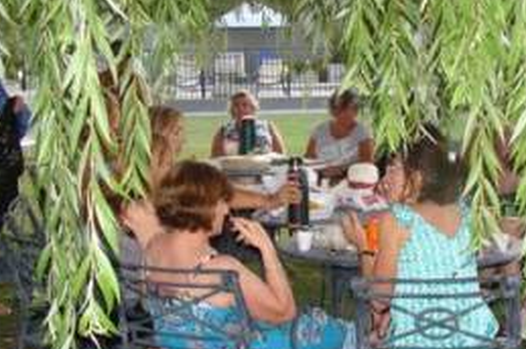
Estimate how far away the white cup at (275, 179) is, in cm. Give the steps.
Edge pixels: (275, 164), (275, 193)
Actual span ≈ 18.9 cm
Apparent span = 193 - 164 = 29 px
Focal length ≈ 1060 px
Depth = focal length * actual span / apparent span = 1060 * 18.9 / 29 = 690.8 cm
